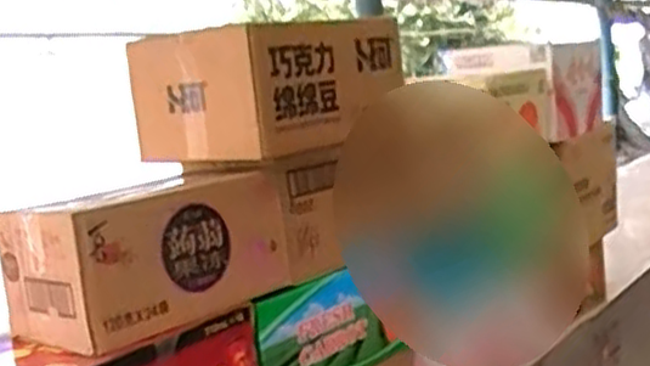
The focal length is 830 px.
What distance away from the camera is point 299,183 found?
3.890ft

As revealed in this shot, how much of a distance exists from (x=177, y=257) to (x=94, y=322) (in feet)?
0.419

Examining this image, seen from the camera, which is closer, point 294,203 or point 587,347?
point 294,203

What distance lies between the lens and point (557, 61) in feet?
6.733

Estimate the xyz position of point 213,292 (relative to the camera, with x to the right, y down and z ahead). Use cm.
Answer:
(-14.3, 14.0, 105.3)

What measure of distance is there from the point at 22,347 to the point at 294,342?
37.1 centimetres

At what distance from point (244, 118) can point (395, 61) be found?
0.370 metres

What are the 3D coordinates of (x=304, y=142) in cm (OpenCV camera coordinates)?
(-3.0, -5.7, 118.5)

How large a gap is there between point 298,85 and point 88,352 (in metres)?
0.472

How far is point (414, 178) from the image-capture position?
4.904 feet

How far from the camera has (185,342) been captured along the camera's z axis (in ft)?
3.289

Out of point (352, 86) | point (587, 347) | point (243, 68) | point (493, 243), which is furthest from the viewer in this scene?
point (587, 347)

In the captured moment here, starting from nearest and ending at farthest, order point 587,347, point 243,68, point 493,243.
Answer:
point 243,68, point 493,243, point 587,347

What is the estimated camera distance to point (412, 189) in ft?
4.964

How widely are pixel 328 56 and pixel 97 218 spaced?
0.481 metres

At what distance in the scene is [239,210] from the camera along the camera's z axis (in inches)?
43.44

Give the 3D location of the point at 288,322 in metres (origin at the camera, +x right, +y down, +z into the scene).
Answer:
(-0.052, 0.198, 1.166)

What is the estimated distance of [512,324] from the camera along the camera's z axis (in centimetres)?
180.7

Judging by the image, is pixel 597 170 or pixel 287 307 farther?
pixel 597 170

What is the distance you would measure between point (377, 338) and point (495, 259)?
476mm

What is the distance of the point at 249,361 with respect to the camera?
1087mm

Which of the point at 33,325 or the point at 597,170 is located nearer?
the point at 33,325

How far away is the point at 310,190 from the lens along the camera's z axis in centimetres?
120.2
